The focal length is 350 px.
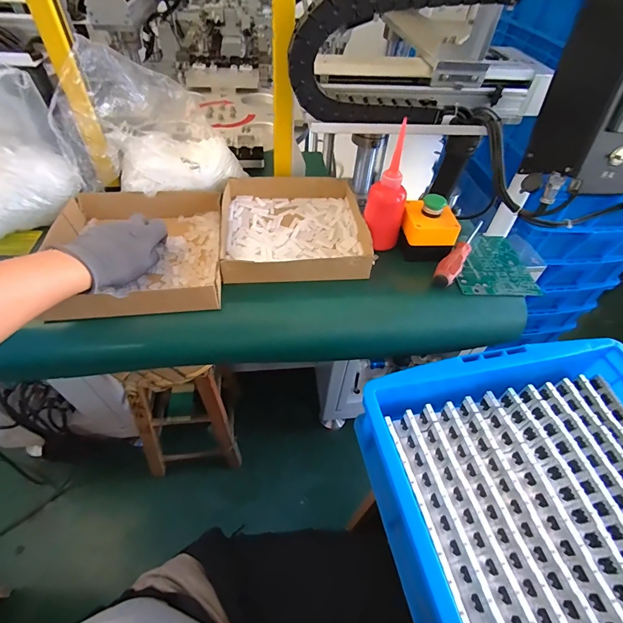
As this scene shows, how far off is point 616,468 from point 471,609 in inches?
11.11

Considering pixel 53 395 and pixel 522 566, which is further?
pixel 53 395

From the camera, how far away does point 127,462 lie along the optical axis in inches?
45.96

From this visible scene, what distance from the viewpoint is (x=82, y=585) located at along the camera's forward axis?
986 mm

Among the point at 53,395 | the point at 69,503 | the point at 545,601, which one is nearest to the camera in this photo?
the point at 545,601

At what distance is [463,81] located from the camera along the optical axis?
1.922 ft

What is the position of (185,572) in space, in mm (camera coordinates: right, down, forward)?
(-174, 361, 486)

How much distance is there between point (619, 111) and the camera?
366mm

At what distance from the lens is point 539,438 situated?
48.3 centimetres

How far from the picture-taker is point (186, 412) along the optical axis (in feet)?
3.233

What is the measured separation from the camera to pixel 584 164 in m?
0.396

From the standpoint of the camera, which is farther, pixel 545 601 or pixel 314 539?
pixel 314 539

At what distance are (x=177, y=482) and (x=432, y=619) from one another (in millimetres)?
998

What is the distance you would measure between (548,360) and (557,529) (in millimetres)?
226

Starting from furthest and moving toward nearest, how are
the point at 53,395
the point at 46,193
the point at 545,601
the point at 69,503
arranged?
the point at 69,503 > the point at 53,395 > the point at 46,193 > the point at 545,601

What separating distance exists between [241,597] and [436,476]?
13.33 inches

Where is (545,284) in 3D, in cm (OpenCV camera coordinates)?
(70.8, -8.1, 106.0)

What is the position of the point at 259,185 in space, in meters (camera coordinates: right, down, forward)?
(-0.096, -0.233, 0.649)

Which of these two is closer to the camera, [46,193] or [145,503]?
[46,193]

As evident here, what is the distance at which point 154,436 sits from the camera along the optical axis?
3.131 feet

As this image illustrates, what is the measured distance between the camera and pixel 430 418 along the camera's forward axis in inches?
19.39

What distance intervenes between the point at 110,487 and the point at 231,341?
3.181ft

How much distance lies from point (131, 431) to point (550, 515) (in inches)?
43.90
